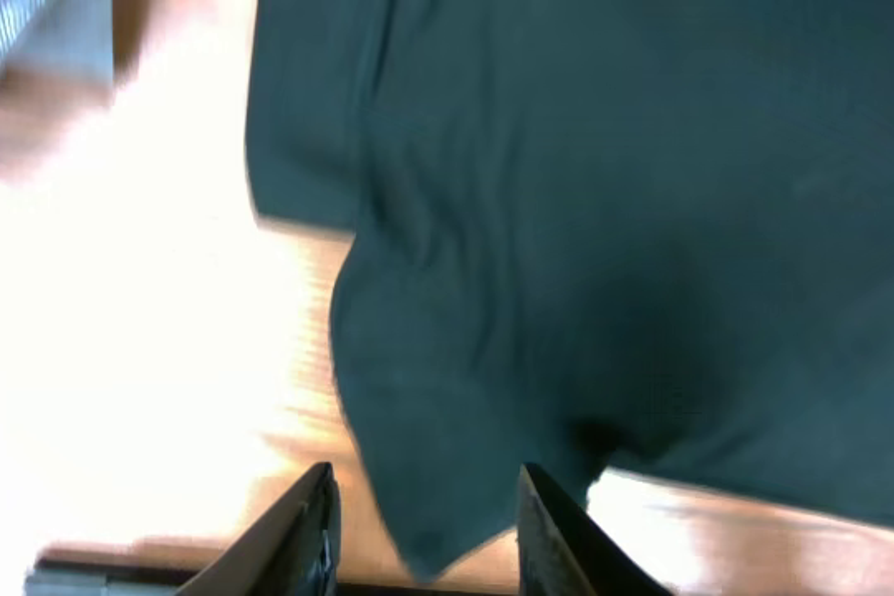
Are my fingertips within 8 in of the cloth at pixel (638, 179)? no
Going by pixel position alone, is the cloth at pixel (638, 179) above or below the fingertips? above
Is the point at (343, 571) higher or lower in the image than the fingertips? lower
